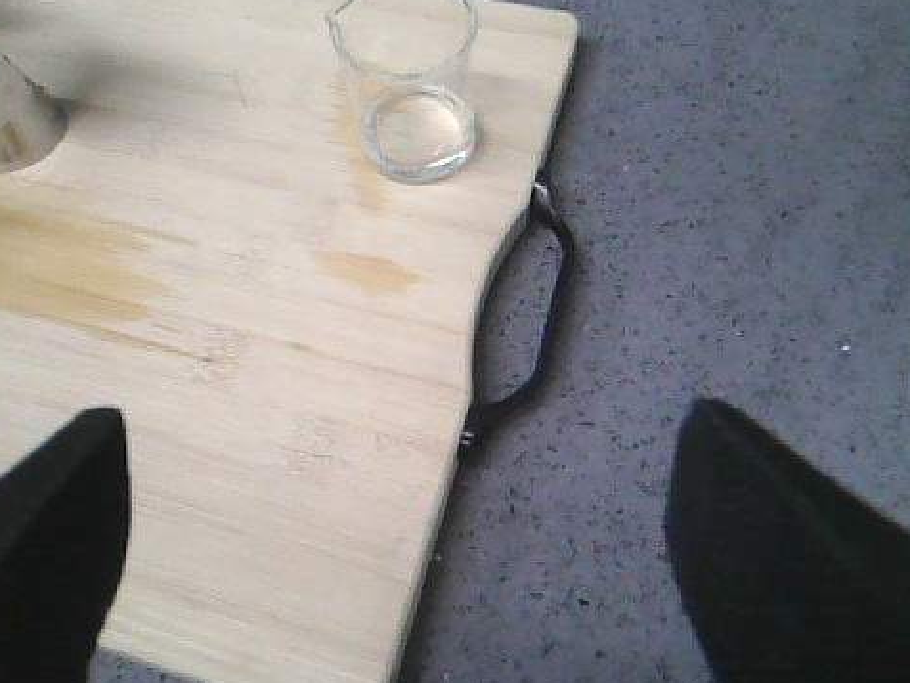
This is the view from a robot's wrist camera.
> How much more must the gripper move forward for its fingers to be level with the black handle at pixel 486,416? Tell me briefly.
0.155 metres forward.
> Relative to the hand, does the black handle at pixel 486,416 fall on the left or right? Tell me briefly.
Right, as far as I can tell.
> Distance the end effector must still advance to draw level with the wooden board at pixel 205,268? Tell me briefly.
About 0.201 metres along the axis.
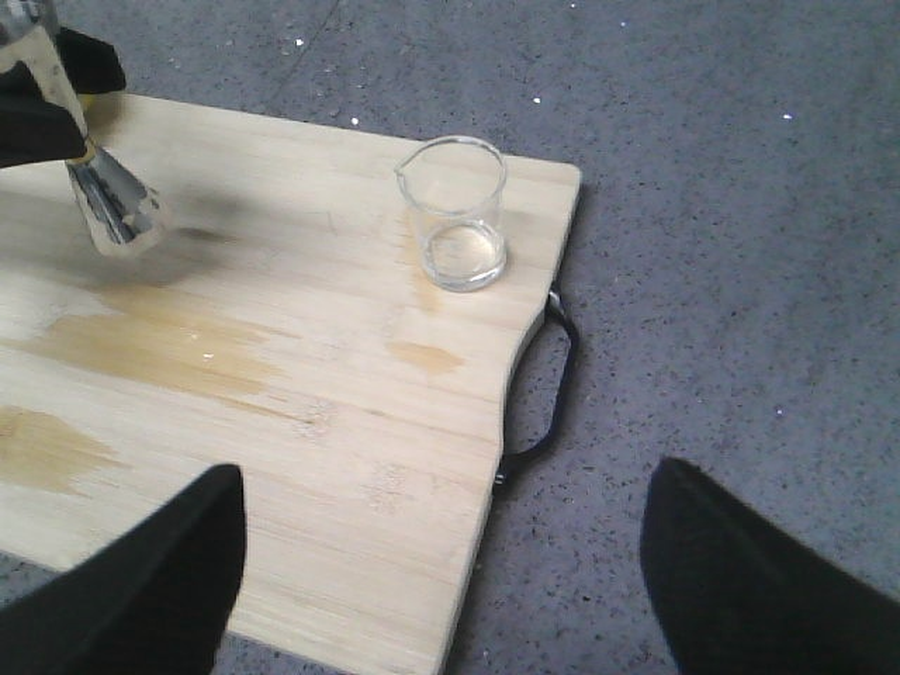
> How much more must the gripper move forward for its fingers to be level with the wooden board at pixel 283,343? Tell me briefly.
0.208 metres forward.
> Relative to the hand, does the wooden board fall on the left or right? Tell me briefly.
Left, as far as I can tell.
